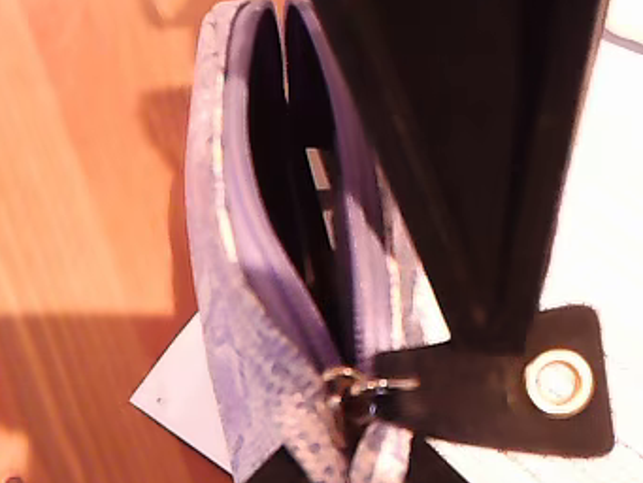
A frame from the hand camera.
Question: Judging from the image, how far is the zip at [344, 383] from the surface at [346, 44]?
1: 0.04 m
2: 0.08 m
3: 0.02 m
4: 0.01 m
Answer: 1

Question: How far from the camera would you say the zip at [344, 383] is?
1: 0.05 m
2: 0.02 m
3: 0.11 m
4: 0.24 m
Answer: 3

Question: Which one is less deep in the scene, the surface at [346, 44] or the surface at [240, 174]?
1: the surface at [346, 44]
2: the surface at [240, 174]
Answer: 1

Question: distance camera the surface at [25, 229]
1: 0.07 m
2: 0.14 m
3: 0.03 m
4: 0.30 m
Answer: 4

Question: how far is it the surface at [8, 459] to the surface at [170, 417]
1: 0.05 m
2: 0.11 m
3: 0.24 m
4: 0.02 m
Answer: 1

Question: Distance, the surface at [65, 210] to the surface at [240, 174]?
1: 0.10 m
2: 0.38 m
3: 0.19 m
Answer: 3

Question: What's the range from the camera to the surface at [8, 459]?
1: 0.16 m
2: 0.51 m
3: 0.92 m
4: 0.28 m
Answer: 4

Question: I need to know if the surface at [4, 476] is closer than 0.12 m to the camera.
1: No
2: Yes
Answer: 1

